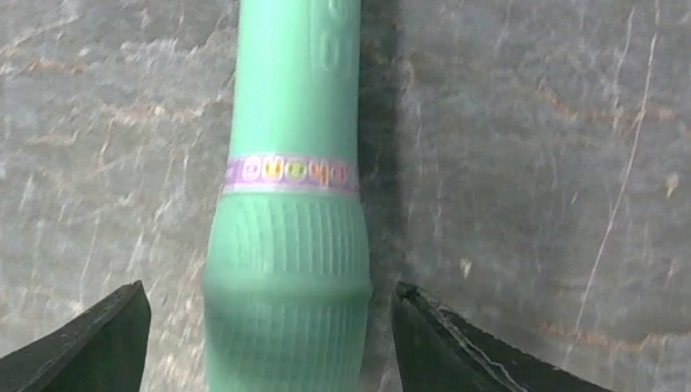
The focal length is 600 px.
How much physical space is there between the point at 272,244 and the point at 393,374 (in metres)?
0.06

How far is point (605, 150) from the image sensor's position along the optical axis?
0.17m

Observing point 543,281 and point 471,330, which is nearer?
point 471,330

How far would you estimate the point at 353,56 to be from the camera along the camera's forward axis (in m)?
0.16

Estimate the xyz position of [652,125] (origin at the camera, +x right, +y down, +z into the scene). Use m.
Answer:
(0.082, -0.019, 0.172)

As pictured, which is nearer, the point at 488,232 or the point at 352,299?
the point at 352,299

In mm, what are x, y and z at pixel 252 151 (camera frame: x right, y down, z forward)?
(-23, -11, 149)

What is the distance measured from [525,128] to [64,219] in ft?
0.49

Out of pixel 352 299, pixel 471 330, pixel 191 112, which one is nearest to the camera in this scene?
pixel 471 330

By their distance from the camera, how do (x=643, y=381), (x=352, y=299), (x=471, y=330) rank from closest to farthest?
(x=471, y=330)
(x=352, y=299)
(x=643, y=381)

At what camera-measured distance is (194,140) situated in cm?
19.1

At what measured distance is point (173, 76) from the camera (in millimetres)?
193

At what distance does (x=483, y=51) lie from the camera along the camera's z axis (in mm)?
180

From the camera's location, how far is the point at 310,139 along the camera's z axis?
0.15 meters

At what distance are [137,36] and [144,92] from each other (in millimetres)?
19

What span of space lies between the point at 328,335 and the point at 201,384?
6.5cm

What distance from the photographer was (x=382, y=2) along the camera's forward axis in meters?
0.18

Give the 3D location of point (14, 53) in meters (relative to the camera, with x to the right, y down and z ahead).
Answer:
(-0.117, -0.051, 0.203)

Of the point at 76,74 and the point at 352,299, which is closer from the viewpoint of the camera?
the point at 352,299

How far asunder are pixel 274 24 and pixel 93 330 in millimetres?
89

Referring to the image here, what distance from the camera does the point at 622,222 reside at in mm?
172

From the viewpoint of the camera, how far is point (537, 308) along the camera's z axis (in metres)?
0.17

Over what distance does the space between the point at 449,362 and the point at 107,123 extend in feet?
0.47
